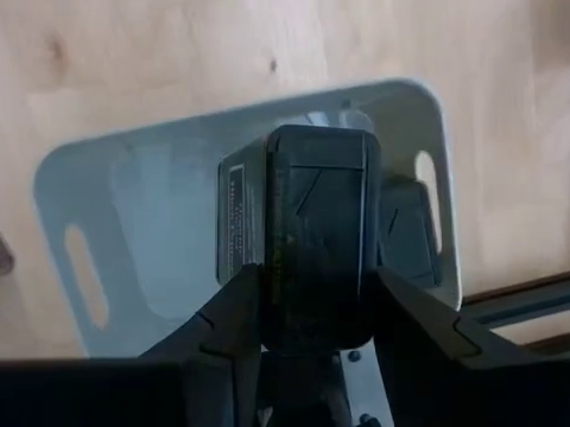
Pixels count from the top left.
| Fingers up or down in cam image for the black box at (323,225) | Up |
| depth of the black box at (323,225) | 95 mm |
